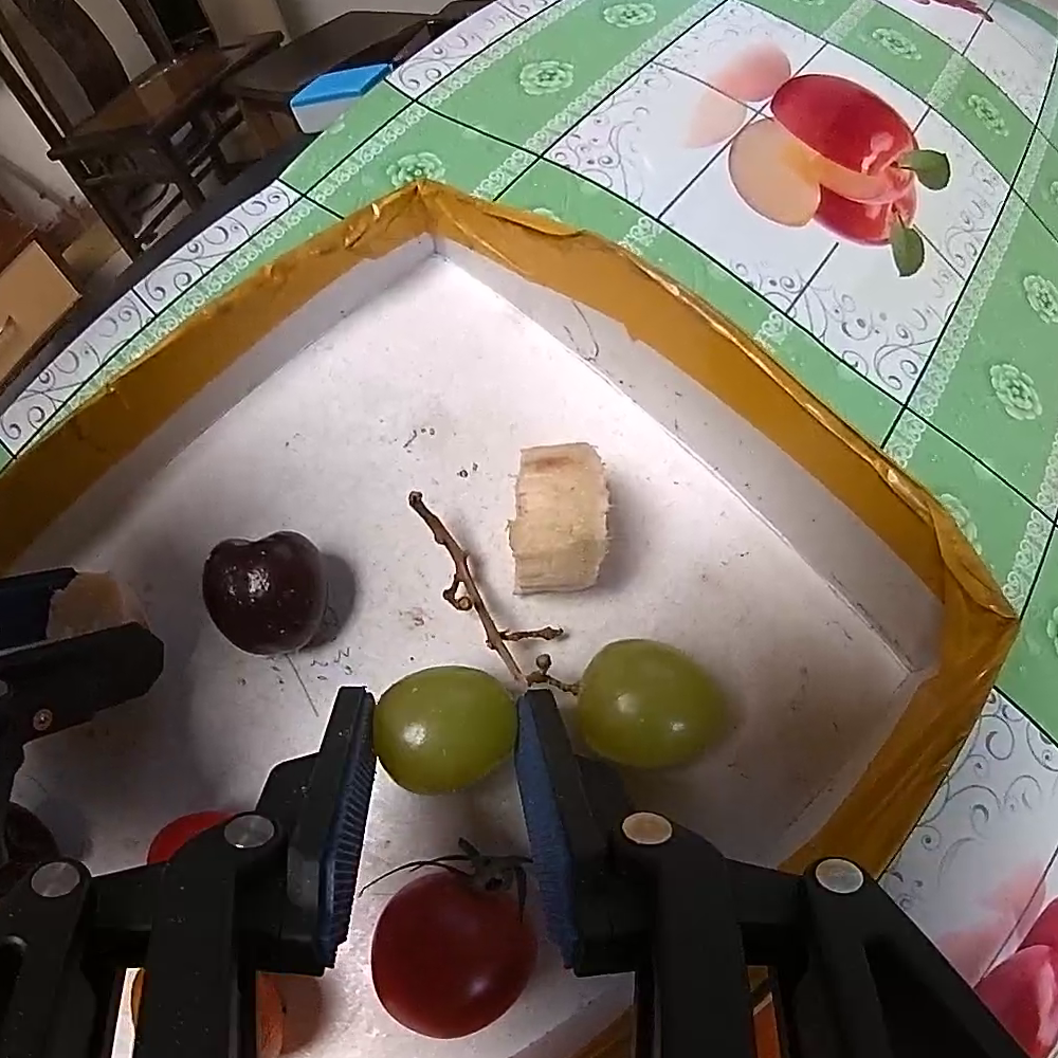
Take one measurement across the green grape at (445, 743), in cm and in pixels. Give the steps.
Physical span ≈ 2.4 cm
Edge pixels: (445, 666), (445, 794)
Span in pixels = 794 - 666 = 128 px
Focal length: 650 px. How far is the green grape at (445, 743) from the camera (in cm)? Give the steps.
Distance = focal length × physical span / span in pixels = 650 × 2.4 / 128 = 12.2 cm
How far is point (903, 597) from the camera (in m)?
0.111
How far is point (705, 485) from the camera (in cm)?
14.9
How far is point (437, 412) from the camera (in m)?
0.170
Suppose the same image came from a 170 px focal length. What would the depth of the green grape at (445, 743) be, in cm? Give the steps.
Distance = focal length × physical span / span in pixels = 170 × 2.4 / 128 = 3.2 cm
